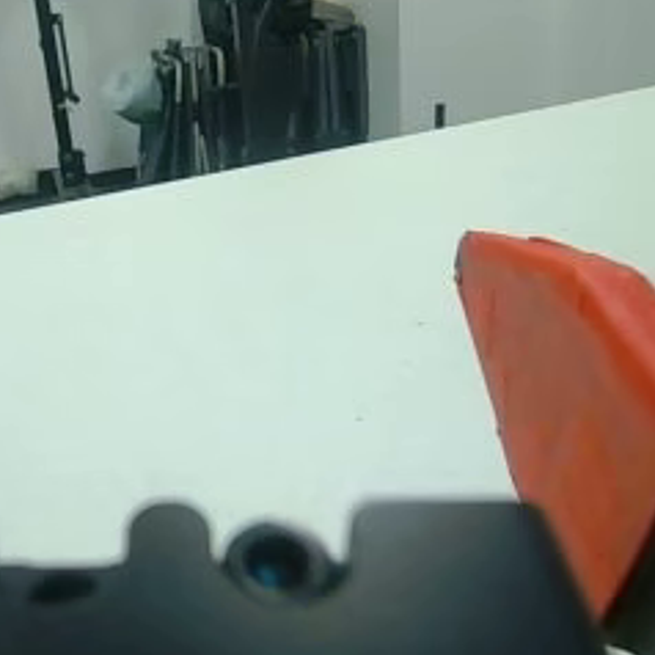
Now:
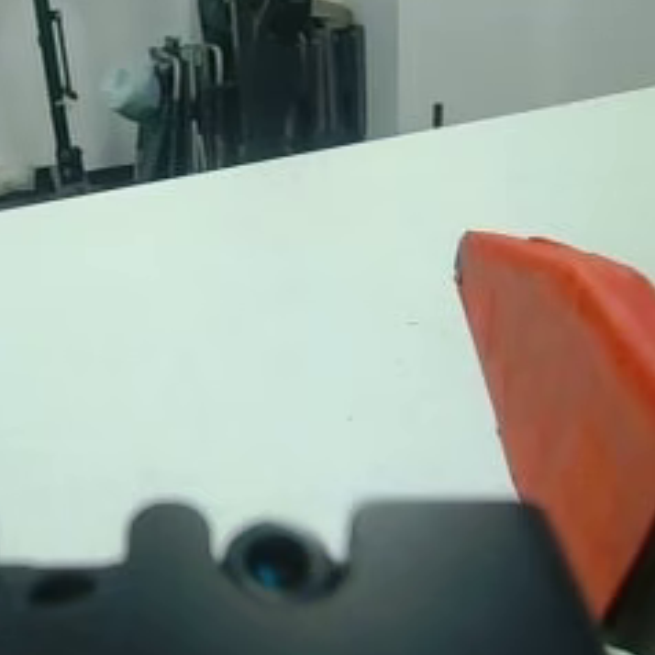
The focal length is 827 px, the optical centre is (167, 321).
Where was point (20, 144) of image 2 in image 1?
[22, 147]
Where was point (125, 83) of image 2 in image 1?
[127, 86]
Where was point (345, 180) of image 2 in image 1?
[348, 180]
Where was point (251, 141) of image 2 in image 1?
[253, 143]
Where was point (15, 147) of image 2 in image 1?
[17, 150]
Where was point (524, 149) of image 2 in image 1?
[527, 149]
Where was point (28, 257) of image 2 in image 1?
[30, 259]
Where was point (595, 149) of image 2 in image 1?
[599, 148]
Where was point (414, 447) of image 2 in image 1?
[420, 447]
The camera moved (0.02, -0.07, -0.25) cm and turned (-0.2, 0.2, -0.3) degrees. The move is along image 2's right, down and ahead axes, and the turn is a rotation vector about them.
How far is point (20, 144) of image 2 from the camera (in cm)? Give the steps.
Same point in image 1: (22, 147)
Lens distortion: small
With the camera's turn undone = (22, 147) rotated by (0.2, -0.2, 0.3) degrees = (20, 143)
Disparity in y = 143 - 144 = -1 px, too small to triangulate
Estimated depth ≈ 286.4 cm
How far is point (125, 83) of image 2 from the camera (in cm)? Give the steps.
Same point in image 1: (127, 86)
Lens distortion: small
With the camera's turn undone = (127, 86) rotated by (0.2, -0.2, 0.3) degrees = (125, 83)
Disparity in x = 125 - 125 = 0 px, too small to triangulate
Estimated depth ≈ 261.4 cm
